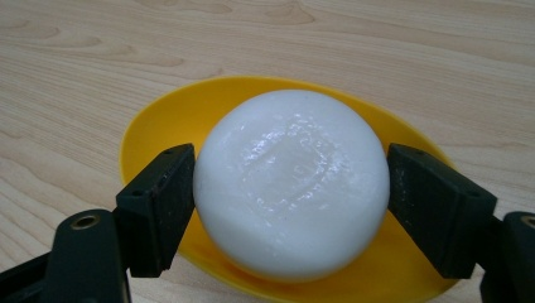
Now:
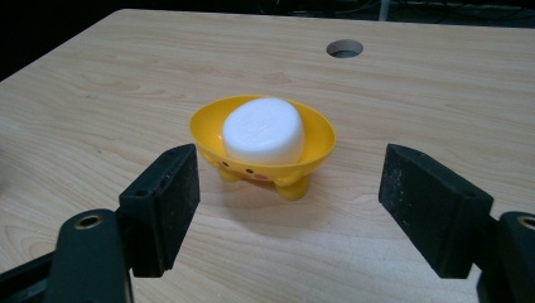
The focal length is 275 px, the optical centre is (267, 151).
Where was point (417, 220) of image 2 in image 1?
on the gripper
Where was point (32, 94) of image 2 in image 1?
out of view
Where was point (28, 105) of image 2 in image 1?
out of view
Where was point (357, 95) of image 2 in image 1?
[439, 48]
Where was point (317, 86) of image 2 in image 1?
[362, 29]
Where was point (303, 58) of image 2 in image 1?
out of view
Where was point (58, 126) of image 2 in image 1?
out of view
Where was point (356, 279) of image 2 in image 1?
out of view
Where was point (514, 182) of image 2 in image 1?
out of view
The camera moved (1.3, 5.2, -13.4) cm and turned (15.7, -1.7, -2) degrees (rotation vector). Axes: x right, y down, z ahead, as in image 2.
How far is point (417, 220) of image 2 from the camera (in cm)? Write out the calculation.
Same point in image 1: it moves with the camera, so can't triangulate
Depth by eye ≈ 8.0 cm
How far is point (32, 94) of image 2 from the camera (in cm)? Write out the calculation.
Same point in image 1: out of view, so can't triangulate
Depth by eye ≈ 43.7 cm
